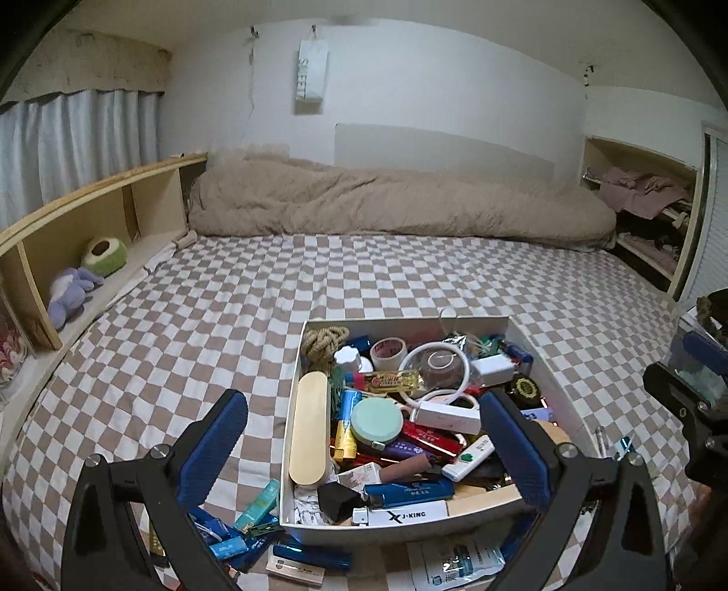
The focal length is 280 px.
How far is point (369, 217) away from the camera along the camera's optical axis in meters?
0.939

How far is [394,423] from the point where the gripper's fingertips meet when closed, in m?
0.133

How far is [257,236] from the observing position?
2.925 feet

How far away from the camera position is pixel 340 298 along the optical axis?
60.5 cm

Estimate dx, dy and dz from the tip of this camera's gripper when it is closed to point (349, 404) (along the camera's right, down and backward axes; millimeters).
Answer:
(-12, 56, -133)

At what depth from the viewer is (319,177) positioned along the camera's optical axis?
93.8 cm

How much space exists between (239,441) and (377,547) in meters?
0.214

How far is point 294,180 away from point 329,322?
0.750 meters

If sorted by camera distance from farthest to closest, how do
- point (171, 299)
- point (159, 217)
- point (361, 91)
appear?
point (361, 91) → point (159, 217) → point (171, 299)

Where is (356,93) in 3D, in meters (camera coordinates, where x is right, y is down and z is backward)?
(-0.018, -0.926, -0.922)

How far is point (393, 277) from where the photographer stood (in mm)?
690

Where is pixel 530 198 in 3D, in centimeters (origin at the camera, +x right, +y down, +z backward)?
(70.4, -47.1, -93.7)

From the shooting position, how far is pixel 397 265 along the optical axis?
29.52 inches

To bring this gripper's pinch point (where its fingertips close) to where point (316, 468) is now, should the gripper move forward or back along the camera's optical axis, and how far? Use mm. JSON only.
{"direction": "forward", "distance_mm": 75}

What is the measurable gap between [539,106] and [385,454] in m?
1.625

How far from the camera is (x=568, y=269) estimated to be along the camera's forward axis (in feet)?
2.654

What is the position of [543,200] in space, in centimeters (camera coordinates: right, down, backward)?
(78.6, -48.1, -94.8)

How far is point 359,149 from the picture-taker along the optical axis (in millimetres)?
1068

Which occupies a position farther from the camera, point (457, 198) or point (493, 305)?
point (457, 198)

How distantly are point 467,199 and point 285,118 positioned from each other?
0.831 meters

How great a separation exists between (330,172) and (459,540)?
1.107 metres

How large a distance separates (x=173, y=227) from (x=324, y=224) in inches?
23.22

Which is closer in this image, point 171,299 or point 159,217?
point 171,299

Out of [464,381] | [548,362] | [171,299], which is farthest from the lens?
[171,299]

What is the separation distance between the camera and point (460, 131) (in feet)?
3.363

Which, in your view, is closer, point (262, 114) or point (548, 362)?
point (548, 362)

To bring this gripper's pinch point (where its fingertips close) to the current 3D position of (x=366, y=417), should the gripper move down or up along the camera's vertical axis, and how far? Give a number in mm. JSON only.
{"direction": "down", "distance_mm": 61}
